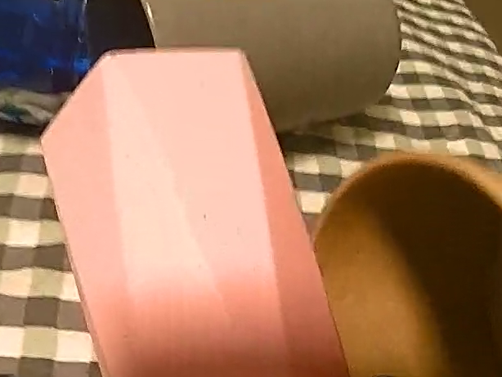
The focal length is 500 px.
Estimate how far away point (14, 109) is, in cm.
15.5
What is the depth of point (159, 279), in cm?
10.1
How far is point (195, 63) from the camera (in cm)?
11.7
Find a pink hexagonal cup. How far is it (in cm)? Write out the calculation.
Pixel: (208, 314)
Edges: (78, 287), (304, 222)
Size in the image = √((304 − 78)² + (287 − 222)²) = 235 px
Real size ≈ 5.1 cm
Depth = focal length × real size / size in the image = 500 × 5.1 / 235 = 10.9 cm
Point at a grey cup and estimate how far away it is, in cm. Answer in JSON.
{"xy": [312, 18], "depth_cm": 13.6}
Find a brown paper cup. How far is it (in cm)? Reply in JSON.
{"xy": [471, 314], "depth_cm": 15.3}
